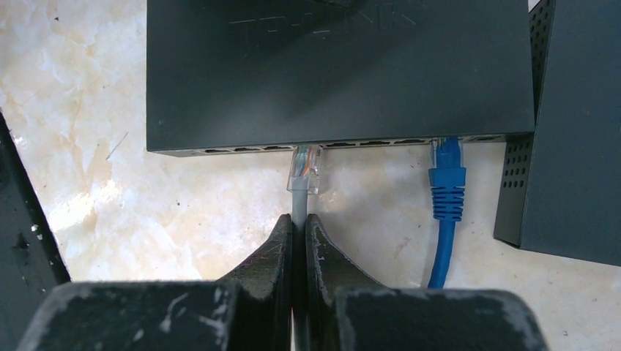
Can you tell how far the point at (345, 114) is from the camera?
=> 0.126 m.
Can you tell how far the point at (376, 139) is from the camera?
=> 0.125 m.
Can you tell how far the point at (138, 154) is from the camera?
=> 0.170 m.
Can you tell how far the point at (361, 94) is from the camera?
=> 0.125 m.
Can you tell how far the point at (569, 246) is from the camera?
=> 0.110 m.
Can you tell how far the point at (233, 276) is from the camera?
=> 0.078 m.
